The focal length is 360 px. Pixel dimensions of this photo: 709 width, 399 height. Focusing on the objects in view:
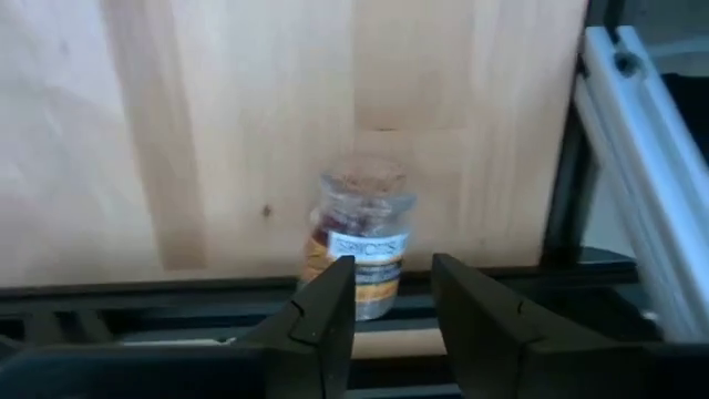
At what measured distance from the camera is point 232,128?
0.513ft

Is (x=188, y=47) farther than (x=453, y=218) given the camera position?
No

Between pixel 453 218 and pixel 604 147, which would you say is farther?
pixel 453 218

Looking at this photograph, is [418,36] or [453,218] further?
[453,218]

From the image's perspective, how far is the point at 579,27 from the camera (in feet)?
0.476

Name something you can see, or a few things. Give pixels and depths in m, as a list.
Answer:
- little jar (360, 241): 0.132 m

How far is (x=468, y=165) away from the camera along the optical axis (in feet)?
0.543

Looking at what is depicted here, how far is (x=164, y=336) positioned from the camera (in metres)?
0.166

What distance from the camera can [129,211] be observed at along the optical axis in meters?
0.170

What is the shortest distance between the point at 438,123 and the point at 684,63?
0.334ft

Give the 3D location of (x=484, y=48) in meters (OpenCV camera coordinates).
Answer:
(0.053, -0.064, 0.147)

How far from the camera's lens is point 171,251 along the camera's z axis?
178 millimetres

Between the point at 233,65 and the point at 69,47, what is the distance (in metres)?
0.065

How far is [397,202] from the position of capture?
0.443 ft

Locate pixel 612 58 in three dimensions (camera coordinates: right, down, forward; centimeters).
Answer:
(10.1, -5.8, 14.1)

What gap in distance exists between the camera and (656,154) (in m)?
0.126

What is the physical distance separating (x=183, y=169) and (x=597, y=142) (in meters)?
0.181

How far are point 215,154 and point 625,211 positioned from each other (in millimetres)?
171
